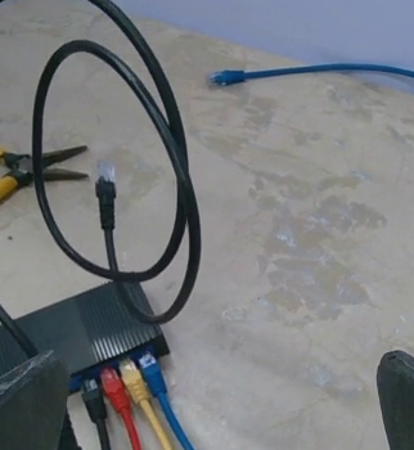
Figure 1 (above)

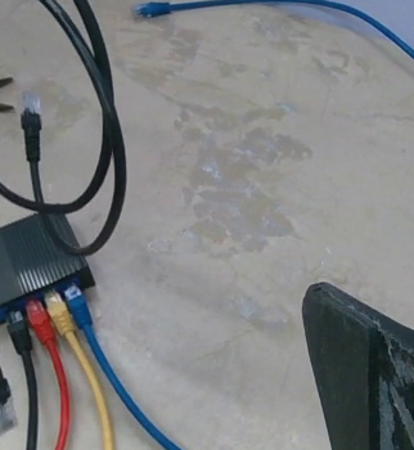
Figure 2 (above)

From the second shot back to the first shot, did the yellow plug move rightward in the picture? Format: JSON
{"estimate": "yes"}
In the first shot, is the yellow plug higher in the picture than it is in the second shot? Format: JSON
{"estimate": "no"}
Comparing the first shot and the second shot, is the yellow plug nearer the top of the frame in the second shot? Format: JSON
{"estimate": "yes"}
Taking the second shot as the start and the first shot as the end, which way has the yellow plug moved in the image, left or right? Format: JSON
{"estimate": "right"}
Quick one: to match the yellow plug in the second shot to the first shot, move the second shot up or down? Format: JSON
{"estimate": "down"}
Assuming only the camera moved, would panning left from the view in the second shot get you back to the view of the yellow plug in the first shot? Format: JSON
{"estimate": "yes"}
